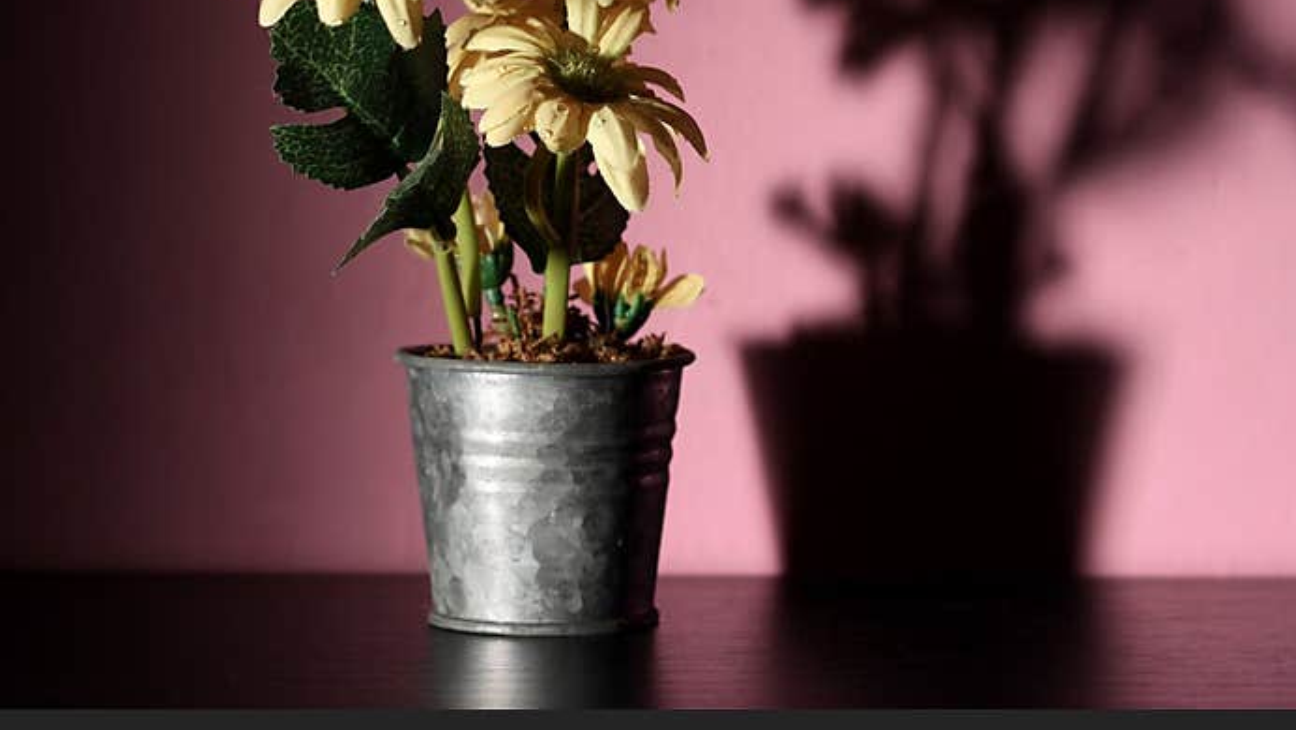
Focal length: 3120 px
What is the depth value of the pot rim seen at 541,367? about 0.787 m
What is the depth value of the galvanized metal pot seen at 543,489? about 0.793 m
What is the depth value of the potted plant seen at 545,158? about 0.810 m
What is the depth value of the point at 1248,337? about 0.904 m
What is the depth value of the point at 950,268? about 0.907 m
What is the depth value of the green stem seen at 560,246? about 0.806 m
